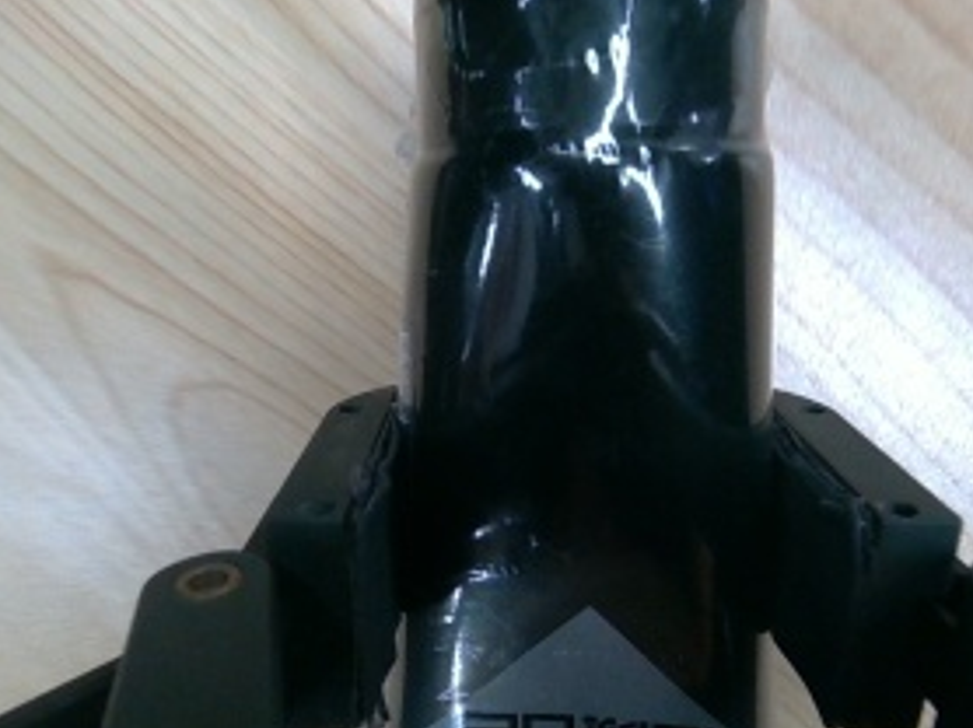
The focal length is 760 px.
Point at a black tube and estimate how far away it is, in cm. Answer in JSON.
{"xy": [586, 393], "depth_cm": 7.7}
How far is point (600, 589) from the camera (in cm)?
7.8
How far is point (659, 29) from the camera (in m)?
0.074
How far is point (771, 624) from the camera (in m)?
0.087
